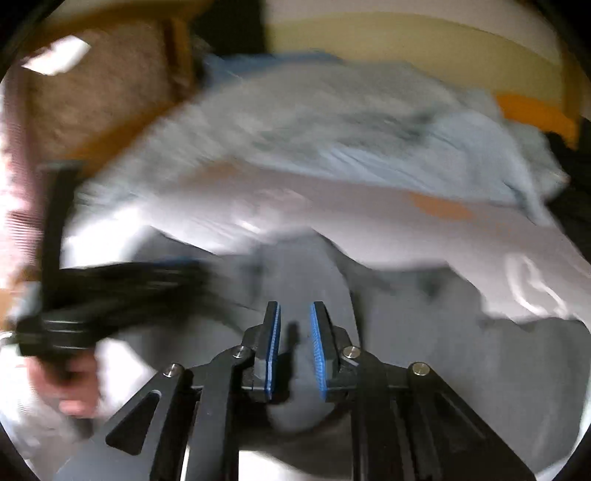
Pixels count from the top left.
The spot at pixel <127, 382> — depth in centimeters? Roughly is fine. Tell me briefly.
Roughly 18 cm from the viewpoint.
What's the straight distance from the spot at pixel <360, 211> over to the spot at pixel <486, 217> in centimeters? Roughly is fine. Tell me briefly.
Somewhere around 26 cm.
From this vantage point, how far off is the spot at pixel <144, 156> in centimeters? Roughly is fine. Tell me briefly.
Looks like 60 cm.
